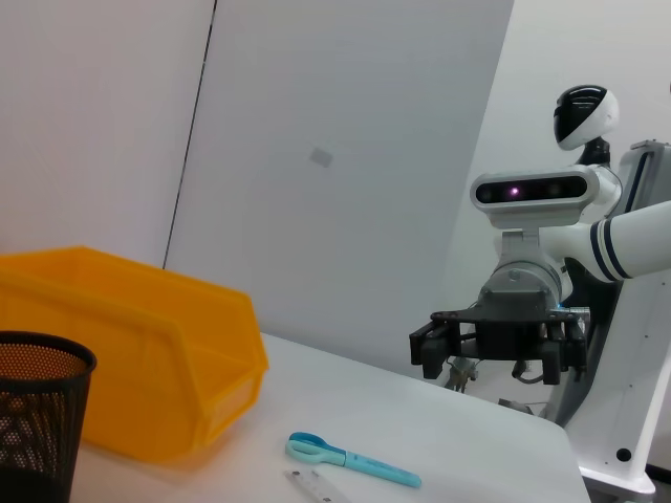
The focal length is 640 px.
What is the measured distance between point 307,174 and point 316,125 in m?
0.07

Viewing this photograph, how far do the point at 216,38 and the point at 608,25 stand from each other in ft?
6.77

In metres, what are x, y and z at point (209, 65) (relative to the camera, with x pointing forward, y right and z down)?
(0.912, -0.170, -0.269)

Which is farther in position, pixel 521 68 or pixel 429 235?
pixel 521 68

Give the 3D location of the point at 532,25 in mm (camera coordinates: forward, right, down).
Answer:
(2515, 792, -894)

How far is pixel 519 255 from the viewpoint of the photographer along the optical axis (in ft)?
1.79

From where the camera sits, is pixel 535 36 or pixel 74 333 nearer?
pixel 74 333

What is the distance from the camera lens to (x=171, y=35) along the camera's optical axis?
808mm

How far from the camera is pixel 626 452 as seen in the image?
209.8 centimetres

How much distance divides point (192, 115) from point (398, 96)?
0.30 metres

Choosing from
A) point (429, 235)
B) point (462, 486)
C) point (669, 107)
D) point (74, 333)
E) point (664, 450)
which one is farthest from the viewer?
point (664, 450)

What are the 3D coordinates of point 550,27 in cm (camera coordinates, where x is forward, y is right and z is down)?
(250.7, 86.3, -88.2)

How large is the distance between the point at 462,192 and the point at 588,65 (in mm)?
1951

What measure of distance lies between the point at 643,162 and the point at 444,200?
4.623 ft

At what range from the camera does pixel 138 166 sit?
32.17 inches

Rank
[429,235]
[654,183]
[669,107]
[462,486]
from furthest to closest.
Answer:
1. [669,107]
2. [654,183]
3. [429,235]
4. [462,486]

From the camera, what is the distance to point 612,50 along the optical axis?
2.48 m

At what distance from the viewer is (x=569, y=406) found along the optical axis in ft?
7.19

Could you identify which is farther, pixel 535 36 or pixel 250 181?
pixel 535 36

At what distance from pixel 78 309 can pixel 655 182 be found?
1926 mm

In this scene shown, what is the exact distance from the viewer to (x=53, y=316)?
0.49 meters

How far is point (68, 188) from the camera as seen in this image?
689 millimetres

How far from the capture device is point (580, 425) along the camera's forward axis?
213.7 cm
